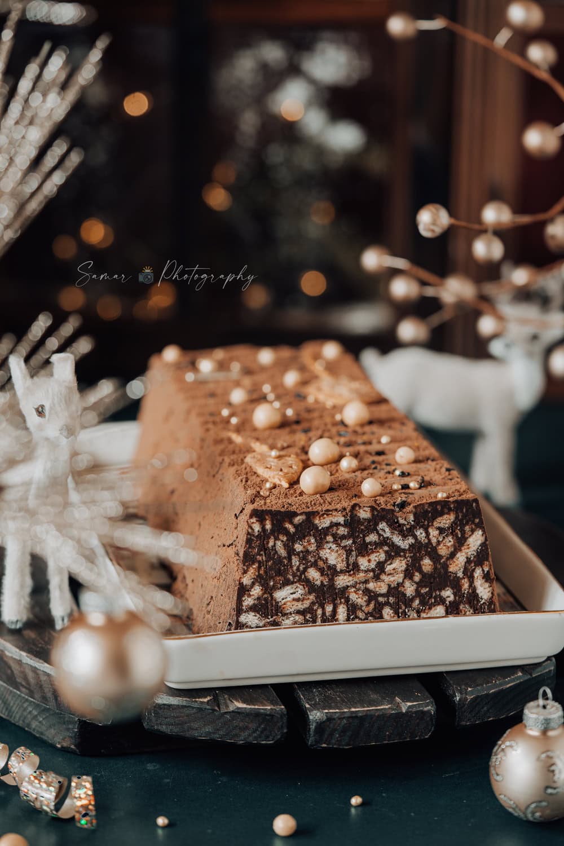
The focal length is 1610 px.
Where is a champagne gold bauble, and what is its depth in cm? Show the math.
Location: (108, 666)
Edge pixels: (52, 664), (164, 666)
Apparent size = sqrt((164 - 52)^2 + (666 - 664)^2) = 112 px
Real size: about 3.4 cm
Depth = focal length * real size / apparent size = 1610 * 3.4 / 112 = 48.9 cm
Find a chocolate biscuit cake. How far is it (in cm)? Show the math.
Location: (294, 509)
Edge pixels: (145, 397), (497, 608)
Apparent size = sqrt((497 - 145)^2 + (608 - 397)^2) = 410 px
Real size: about 16.2 cm
Depth = focal length * real size / apparent size = 1610 * 16.2 / 410 = 63.6 cm
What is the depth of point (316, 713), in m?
0.585
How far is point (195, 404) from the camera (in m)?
0.735
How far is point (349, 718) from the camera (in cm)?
58.7
